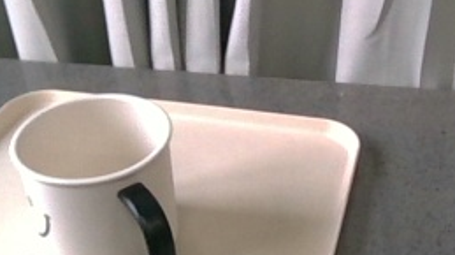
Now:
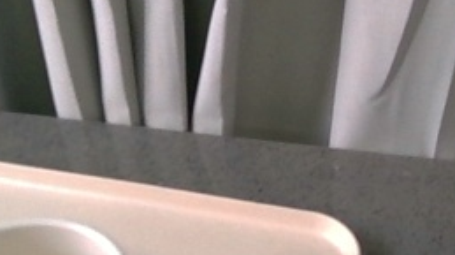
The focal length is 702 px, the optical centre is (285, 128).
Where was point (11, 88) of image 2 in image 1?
[73, 49]
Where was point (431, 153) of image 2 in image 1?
[416, 83]
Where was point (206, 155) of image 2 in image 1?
[236, 89]
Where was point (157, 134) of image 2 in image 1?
[195, 75]
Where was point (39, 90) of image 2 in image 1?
[97, 49]
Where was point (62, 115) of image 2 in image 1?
[118, 64]
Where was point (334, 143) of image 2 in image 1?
[339, 78]
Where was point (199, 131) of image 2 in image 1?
[230, 72]
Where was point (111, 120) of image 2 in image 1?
[158, 67]
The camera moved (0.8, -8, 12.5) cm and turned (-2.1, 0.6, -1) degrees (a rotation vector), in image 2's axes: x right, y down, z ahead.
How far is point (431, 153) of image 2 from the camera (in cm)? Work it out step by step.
Match in image 1: (416, 83)
Lens distortion: small
With the camera's turn undone = (416, 83) rotated by (2.1, -0.6, 1) degrees = (410, 59)
Parallax in y = 59 - 153 = -94 px
Pixels from centre = 59 - 128 = -69 px
Depth = (focal length · move down - pixels from centre · move ahead) / parallax = (702 · (-8) - (-69) · 12.5) / (-94) = (-5616 - (-862.5)) / (-94) = -4753.5 / (-94) = 50.6 cm
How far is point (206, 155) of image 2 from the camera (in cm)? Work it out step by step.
Match in image 1: (236, 89)
Lens distortion: small
With the camera's turn undone = (236, 89) rotated by (2.1, -0.6, 1) degrees = (229, 62)
Parallax in y = 62 - 155 = -93 px
Pixels from centre = 62 - 128 = -66 px
Depth = (focal length · move down - pixels from centre · move ahead) / parallax = (702 · (-8) - (-66) · 12.5) / (-93) = (-5616 - (-825)) / (-93) = -4791 / (-93) = 51.5 cm
